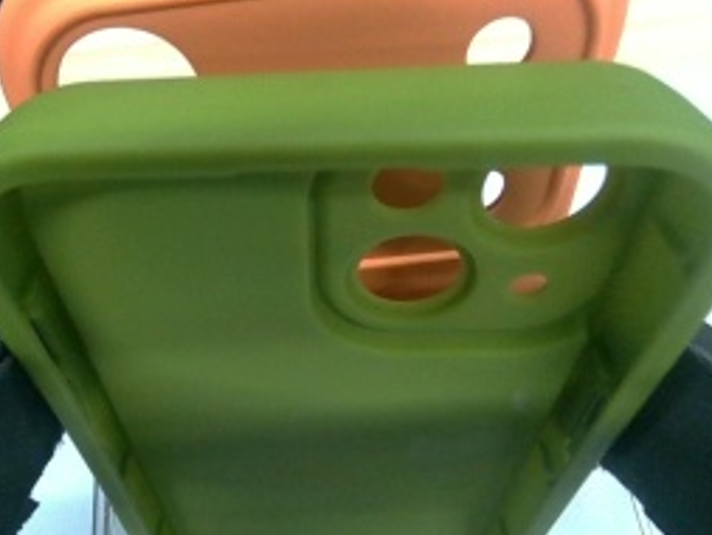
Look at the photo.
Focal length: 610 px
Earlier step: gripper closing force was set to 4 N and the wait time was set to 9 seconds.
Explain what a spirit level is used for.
A spirit level is used to check whether a surface is perfectly horizontal or vertical.
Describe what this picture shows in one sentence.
A green phone case with camera cutouts is held close to the camera between dark gripper fingers, with an orange case behind it.
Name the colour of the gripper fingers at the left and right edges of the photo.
Black
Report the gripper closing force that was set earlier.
4 N
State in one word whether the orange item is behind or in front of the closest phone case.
Behind
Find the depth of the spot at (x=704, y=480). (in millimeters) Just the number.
75
